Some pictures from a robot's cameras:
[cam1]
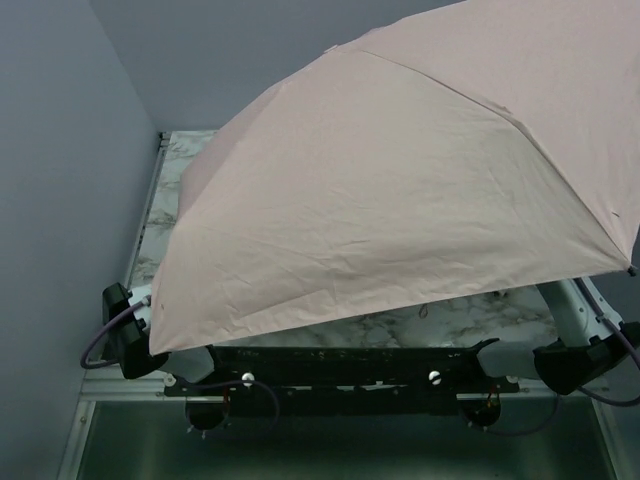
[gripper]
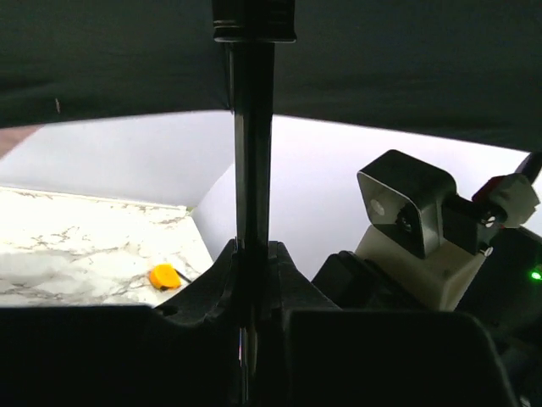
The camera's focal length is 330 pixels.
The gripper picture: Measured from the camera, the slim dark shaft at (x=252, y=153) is 99 millimeters away.
